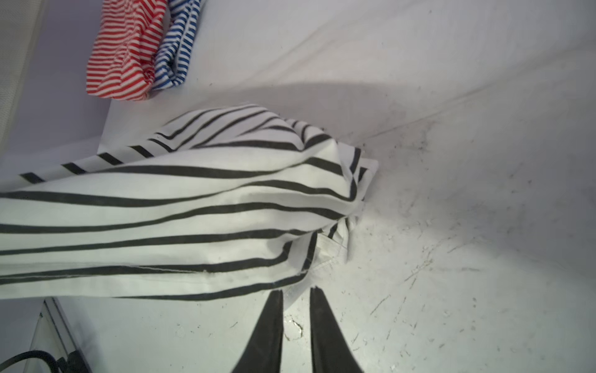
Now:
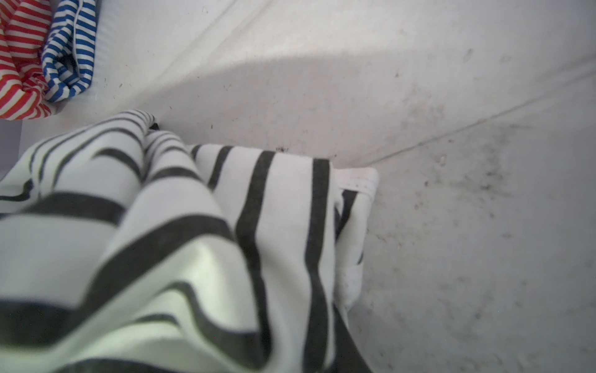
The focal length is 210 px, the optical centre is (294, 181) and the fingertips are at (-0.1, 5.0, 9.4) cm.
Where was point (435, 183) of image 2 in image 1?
[399, 146]
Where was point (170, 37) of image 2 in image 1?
[254, 59]
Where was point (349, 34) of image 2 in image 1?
[365, 72]
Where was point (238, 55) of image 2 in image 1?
[300, 76]
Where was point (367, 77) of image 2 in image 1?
[371, 95]
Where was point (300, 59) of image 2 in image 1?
[337, 82]
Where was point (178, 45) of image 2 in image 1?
[259, 64]
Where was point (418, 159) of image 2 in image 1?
[392, 135]
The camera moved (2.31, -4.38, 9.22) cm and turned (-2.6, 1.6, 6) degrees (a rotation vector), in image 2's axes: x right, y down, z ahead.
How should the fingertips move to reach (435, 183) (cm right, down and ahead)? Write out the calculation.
In image 1: (399, 146)
Lens distortion: small, but non-square pixels can throw off triangulation
Estimated depth ≈ 8.1 cm
Right of the camera = (x - centre x) * depth / focal length = (435 - 294) * 8.1 / 210 = 5.4 cm
Down from the camera = (y - centre y) * depth / focal length = (183 - 181) * 8.1 / 210 = 0.1 cm
Offset = (right, down, depth) - fingertips = (5.4, 0.1, 8.1) - (-0.1, 5.0, 9.4) = (5.5, -4.9, -1.3) cm
Between the fingers? no
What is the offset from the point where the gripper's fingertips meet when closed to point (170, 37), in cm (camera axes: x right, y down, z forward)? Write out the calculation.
In image 1: (254, 59)
Lens distortion: small
Without the rotation = (254, 59) rotated by (2.6, -1.6, -6) degrees = (233, 50)
Shift in x = 233 - 170 = 63 px
Pixels from centre = 233 - 294 = -61 px
Depth = (focal length * move right - pixels from centre * move ahead) / shift = (210 * 2.31 - (-61) * 9.22) / 63 = (485.1 - (-562.42)) / 63 = 1047.52 / 63 = 16.6 cm
Right of the camera ≈ -9.8 cm
Down from the camera ≈ -10.7 cm
Offset = (right, down, depth) - fingertips = (-9.8, -10.7, 16.6) - (-0.1, 5.0, 9.4) = (-9.7, -15.7, 7.2) cm
Between the fingers? no
